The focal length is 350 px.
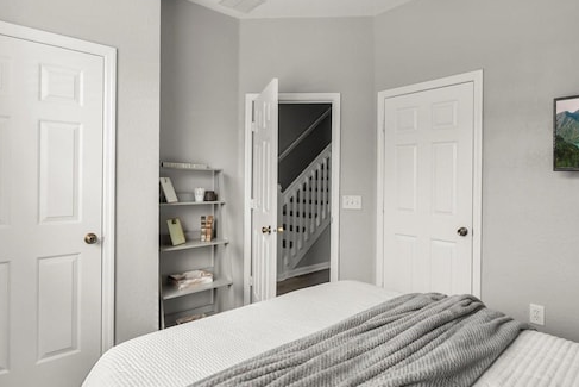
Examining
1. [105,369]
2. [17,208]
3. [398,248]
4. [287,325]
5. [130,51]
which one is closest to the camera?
[105,369]

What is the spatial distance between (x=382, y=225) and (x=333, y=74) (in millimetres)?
1459

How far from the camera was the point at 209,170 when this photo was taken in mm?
3030

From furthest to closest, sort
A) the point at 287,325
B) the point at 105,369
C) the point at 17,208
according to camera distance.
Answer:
the point at 17,208
the point at 287,325
the point at 105,369

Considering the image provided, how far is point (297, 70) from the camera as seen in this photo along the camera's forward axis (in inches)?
127

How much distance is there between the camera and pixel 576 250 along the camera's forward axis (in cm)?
214

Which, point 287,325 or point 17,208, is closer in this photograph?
point 287,325

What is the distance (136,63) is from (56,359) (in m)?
1.86

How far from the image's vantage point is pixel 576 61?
6.97 feet

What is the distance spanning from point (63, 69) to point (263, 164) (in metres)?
1.45

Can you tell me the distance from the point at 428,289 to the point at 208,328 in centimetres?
207

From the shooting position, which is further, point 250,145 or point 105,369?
point 250,145

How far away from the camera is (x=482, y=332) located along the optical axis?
135 centimetres

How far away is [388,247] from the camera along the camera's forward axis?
10.4ft

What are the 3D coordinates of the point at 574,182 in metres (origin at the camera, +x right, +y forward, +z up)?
(1.75, 2.14, 0.07)

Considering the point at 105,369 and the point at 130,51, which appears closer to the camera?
the point at 105,369

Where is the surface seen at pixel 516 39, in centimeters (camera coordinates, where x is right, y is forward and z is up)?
(156, 238, 106)

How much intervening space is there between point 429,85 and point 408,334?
2.20 meters

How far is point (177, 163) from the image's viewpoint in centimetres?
278

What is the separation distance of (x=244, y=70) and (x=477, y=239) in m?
2.42

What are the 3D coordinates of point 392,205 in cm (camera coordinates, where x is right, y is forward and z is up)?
(92, 310, -10)

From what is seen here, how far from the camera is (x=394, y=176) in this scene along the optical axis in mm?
3089

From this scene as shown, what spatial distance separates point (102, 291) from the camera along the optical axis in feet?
7.23
